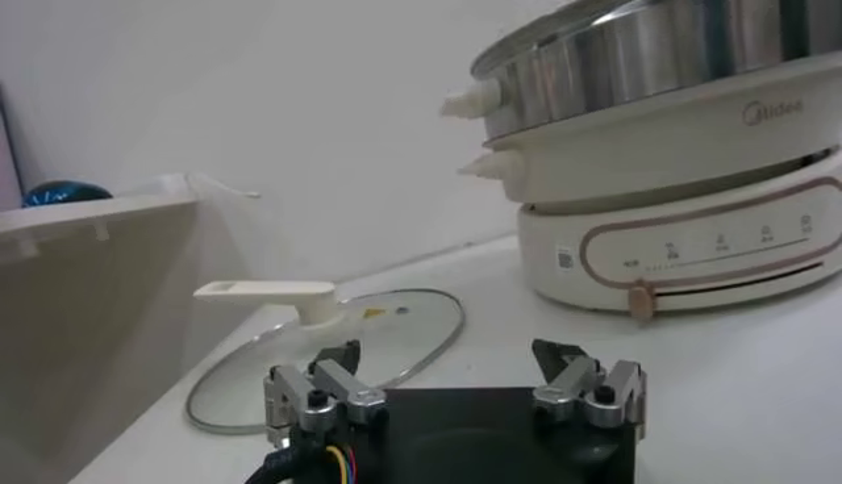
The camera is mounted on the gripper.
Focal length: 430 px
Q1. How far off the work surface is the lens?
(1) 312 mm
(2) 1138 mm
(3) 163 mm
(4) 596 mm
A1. (3) 163 mm

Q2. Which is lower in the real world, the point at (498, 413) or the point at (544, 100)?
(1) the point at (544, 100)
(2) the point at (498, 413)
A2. (2) the point at (498, 413)

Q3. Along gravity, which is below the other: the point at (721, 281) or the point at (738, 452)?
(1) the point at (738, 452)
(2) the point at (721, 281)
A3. (1) the point at (738, 452)

